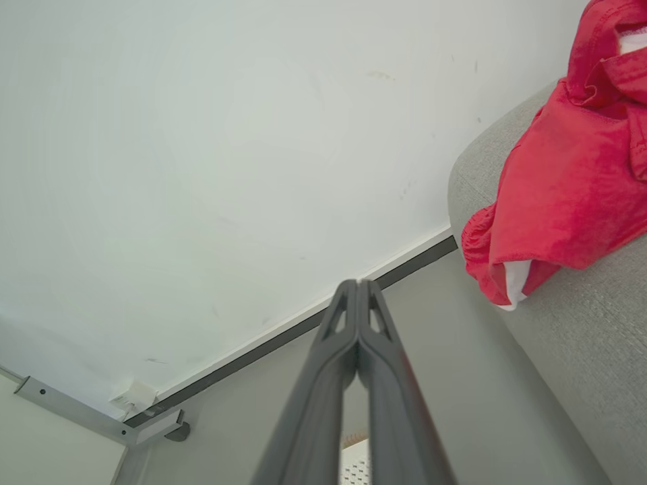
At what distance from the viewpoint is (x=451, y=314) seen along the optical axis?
0.666 m

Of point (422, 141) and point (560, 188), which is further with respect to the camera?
point (422, 141)

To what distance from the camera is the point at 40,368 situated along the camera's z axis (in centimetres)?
97.2

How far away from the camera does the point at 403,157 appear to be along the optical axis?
26.99 inches

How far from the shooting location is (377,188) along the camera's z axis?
72.1cm

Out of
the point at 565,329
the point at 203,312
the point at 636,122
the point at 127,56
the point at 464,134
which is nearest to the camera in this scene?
the point at 636,122

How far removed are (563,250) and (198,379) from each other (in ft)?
3.422

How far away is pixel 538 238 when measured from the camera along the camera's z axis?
0.185 metres

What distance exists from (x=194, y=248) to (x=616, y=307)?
770 millimetres

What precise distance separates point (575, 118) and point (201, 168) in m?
0.639

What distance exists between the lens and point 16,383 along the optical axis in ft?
2.586

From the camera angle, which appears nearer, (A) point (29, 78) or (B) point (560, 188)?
(B) point (560, 188)

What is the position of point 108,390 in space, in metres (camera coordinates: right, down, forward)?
(-0.649, 0.448, 1.025)

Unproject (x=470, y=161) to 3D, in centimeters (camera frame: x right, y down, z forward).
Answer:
(18.3, -10.3, 40.4)

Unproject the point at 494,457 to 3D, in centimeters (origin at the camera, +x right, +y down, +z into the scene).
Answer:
(24.6, 31.2, 42.7)

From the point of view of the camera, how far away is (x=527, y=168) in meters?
0.230

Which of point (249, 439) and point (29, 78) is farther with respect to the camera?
point (249, 439)

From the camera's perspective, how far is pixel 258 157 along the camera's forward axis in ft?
2.251

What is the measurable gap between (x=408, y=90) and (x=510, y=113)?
0.865 feet

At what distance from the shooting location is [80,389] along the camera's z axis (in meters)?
1.020

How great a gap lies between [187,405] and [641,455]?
1114 millimetres

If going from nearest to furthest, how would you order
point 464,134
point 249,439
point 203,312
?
point 464,134 < point 249,439 < point 203,312

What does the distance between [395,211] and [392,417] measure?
0.710m
